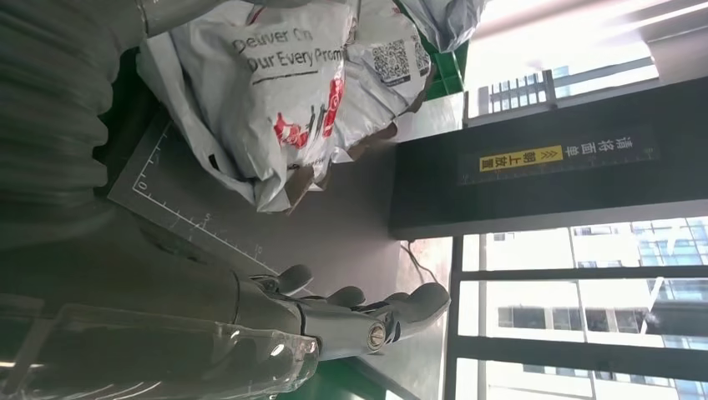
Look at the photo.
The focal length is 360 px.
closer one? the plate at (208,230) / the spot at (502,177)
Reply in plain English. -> The plate at (208,230) is nearer.
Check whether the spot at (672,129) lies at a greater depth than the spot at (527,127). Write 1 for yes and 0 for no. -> 0
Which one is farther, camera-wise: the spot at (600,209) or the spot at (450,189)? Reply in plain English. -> That's the spot at (450,189).
